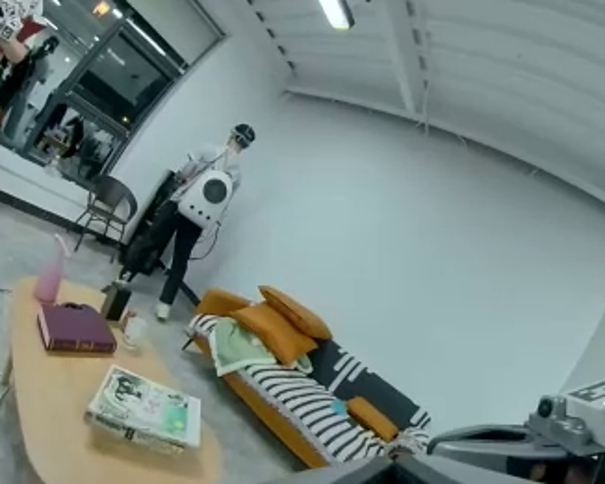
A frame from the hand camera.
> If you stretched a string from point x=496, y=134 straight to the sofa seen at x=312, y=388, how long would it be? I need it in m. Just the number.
2.46
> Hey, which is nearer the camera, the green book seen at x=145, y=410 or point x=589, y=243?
green book seen at x=145, y=410
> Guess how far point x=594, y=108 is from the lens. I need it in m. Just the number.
1.18
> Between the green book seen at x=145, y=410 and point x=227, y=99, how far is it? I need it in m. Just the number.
3.51
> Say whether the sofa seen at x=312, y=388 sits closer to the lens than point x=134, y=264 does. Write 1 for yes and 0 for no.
1
